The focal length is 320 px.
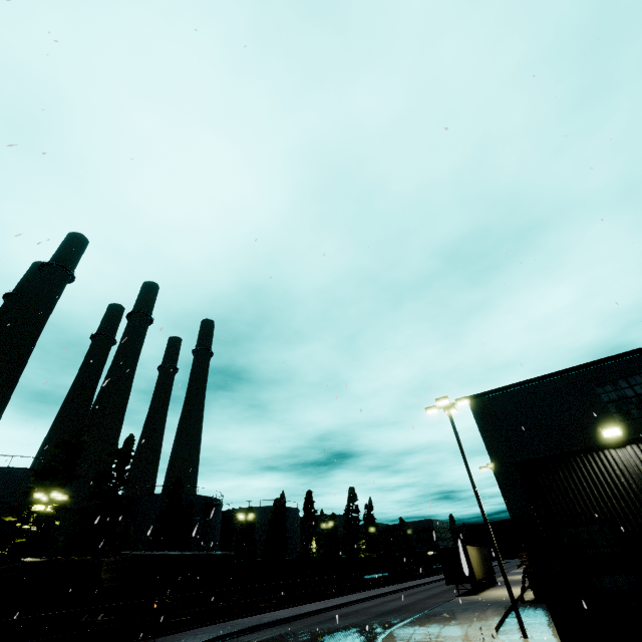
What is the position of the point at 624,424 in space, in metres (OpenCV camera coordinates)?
(9.98, 3.42, 10.56)

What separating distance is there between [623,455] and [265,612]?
117ft

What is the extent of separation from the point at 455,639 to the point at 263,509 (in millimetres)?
55863

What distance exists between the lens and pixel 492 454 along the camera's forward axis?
1188 centimetres

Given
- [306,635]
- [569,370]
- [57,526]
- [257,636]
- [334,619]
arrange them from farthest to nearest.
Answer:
1. [57,526]
2. [334,619]
3. [257,636]
4. [306,635]
5. [569,370]

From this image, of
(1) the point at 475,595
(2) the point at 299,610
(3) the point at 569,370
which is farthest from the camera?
(2) the point at 299,610

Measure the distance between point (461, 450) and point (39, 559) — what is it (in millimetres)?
29521

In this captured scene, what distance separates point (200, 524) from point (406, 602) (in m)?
31.2

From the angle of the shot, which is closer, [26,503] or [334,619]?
[334,619]

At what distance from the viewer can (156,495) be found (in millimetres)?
46188

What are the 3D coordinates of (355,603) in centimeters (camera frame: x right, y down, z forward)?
(362, 2955, 3359)

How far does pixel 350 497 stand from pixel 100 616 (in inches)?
2585

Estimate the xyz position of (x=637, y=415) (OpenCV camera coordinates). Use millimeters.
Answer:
(10468, 3135, 10617)

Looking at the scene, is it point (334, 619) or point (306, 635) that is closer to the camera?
point (306, 635)

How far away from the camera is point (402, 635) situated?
600 inches

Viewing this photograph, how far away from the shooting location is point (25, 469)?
105ft

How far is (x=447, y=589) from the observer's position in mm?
39844

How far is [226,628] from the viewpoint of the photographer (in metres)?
23.2

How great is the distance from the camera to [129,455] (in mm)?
36406

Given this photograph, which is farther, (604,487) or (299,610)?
(299,610)

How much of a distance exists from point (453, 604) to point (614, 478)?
808 inches

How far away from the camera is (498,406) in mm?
12742

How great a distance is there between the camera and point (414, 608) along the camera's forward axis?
1016 inches
